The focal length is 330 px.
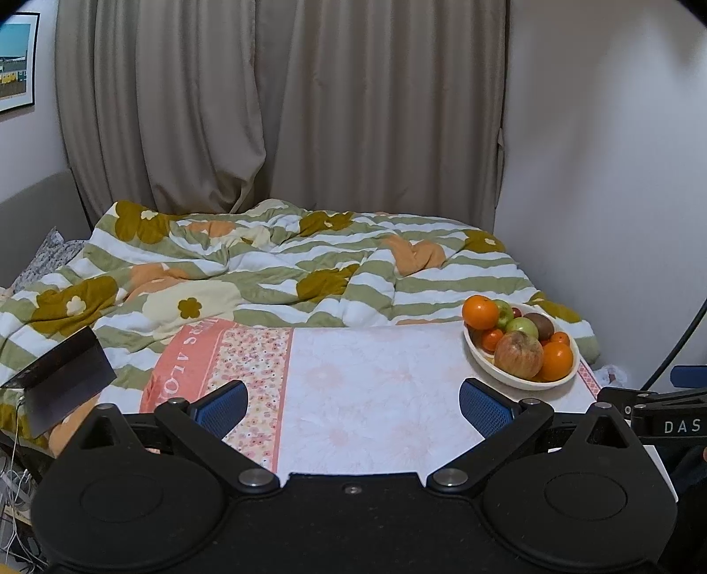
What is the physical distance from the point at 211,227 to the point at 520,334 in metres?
1.091

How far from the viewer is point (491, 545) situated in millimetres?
41

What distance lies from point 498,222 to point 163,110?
1.622 m

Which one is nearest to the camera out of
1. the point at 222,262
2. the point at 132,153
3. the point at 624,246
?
the point at 624,246

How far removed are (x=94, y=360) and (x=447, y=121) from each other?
1.648 meters

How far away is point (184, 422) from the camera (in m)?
0.083

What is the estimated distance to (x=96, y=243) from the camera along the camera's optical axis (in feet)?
2.961

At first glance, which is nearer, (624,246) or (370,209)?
(624,246)

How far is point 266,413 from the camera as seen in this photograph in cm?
37.9

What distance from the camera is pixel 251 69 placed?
1.026 metres

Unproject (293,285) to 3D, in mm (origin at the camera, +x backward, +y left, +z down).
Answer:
(-921, 171, -65)

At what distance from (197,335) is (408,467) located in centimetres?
36.2

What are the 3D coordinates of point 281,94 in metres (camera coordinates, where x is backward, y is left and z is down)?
(-1.182, 0.312, -0.920)

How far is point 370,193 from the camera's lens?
1.522m

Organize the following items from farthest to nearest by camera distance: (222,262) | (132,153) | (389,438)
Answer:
(132,153), (222,262), (389,438)

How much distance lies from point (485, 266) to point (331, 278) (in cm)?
53.4

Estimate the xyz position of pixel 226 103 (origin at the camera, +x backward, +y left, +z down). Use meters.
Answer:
(-1.090, 0.518, -0.837)

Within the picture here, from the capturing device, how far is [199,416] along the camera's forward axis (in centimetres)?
10.3

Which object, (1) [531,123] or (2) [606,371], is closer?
(2) [606,371]

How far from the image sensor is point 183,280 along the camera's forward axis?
2.943 ft

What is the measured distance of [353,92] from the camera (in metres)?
1.223

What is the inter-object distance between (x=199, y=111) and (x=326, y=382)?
4.235 feet

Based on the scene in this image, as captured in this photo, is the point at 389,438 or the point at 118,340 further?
the point at 118,340
